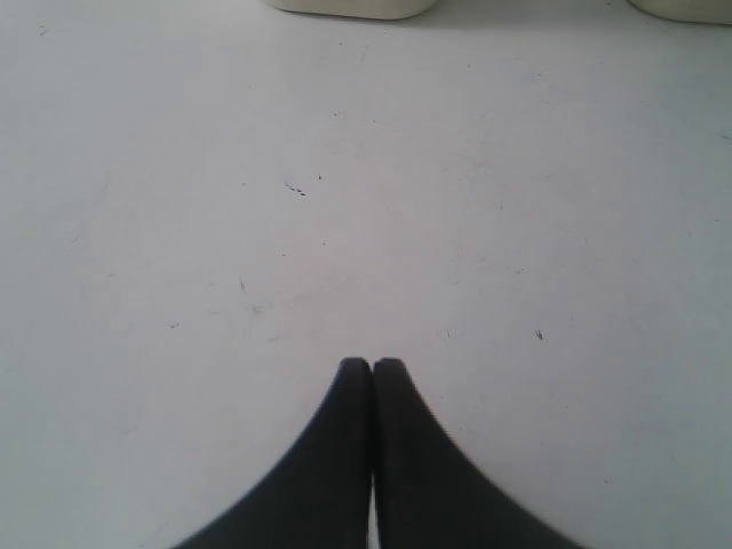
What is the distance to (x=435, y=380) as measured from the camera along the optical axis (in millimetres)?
237

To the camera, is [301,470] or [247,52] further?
[247,52]

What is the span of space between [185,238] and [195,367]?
0.253 ft

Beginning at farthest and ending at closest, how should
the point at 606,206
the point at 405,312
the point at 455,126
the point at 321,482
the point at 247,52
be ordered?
the point at 247,52 > the point at 455,126 > the point at 606,206 > the point at 405,312 > the point at 321,482

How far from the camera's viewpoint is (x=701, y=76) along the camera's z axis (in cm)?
40.1

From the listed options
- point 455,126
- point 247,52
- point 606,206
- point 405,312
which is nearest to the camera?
point 405,312

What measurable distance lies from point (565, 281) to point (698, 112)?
188mm

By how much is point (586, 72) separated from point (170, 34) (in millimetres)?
308

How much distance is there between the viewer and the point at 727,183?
0.327 m

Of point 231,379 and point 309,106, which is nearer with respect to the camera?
point 231,379

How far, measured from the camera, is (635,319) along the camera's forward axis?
261 millimetres

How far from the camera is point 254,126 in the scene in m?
0.355

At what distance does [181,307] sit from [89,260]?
2.26 inches

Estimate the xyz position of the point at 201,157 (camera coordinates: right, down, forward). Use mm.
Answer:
(-96, -54, 333)

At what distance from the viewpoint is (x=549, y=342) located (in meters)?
0.251

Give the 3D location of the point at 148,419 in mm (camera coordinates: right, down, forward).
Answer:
(-85, 67, 224)

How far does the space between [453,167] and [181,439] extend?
206 mm

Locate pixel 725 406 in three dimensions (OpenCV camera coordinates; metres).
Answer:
(0.148, 0.064, 0.233)

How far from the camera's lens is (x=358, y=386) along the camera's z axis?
10.1 cm

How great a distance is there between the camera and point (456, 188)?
1.049ft

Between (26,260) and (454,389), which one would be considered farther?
(26,260)

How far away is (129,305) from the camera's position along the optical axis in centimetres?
26.1

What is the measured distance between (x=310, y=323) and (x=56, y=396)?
0.349 feet
